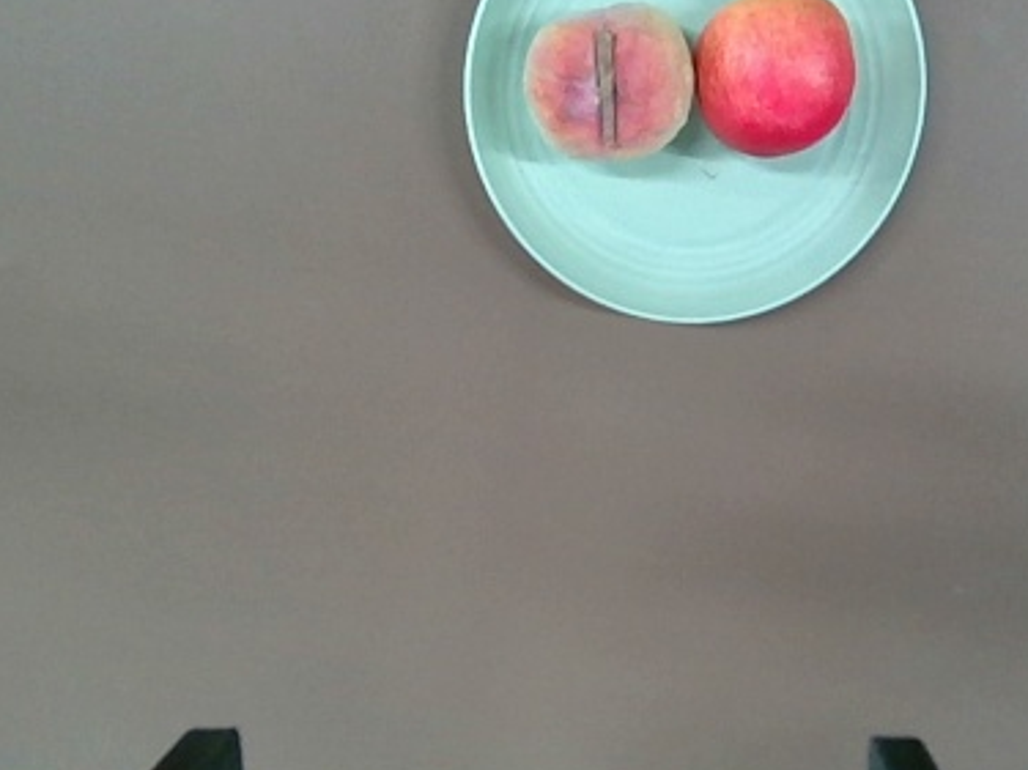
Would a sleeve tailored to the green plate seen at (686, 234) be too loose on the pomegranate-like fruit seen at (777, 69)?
yes

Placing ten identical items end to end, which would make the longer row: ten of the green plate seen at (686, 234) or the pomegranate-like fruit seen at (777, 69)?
the green plate

